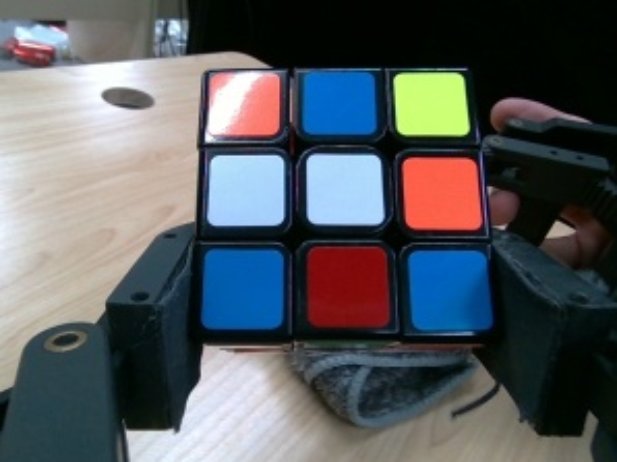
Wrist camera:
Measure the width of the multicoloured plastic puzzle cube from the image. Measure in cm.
5.9 cm.
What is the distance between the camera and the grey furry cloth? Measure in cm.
23.0 cm.
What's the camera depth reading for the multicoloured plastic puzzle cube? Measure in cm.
9.1 cm.
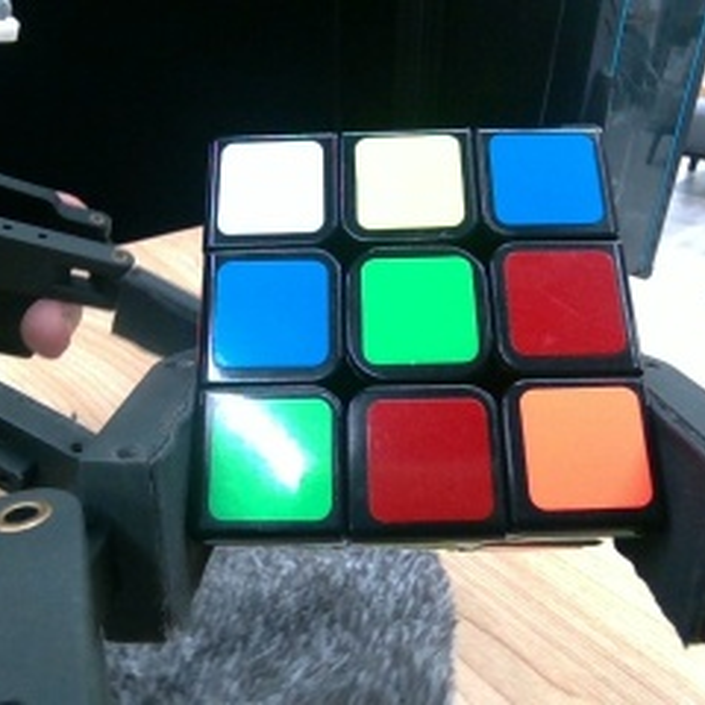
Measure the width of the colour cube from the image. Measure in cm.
5.8 cm.
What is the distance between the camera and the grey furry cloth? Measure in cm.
16.9 cm.
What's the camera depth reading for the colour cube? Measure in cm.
8.1 cm.
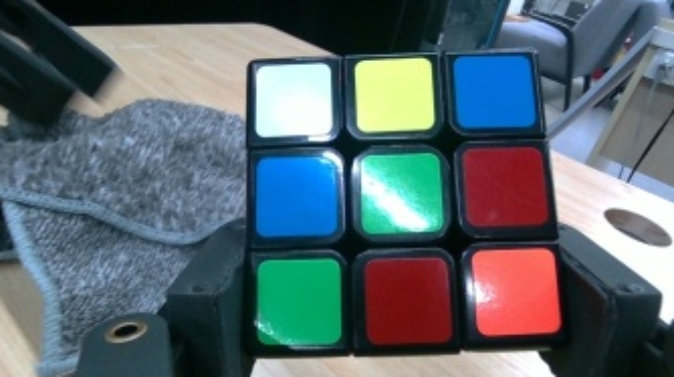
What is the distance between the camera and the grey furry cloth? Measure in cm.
18.6 cm.
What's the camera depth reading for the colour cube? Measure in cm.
8.1 cm.
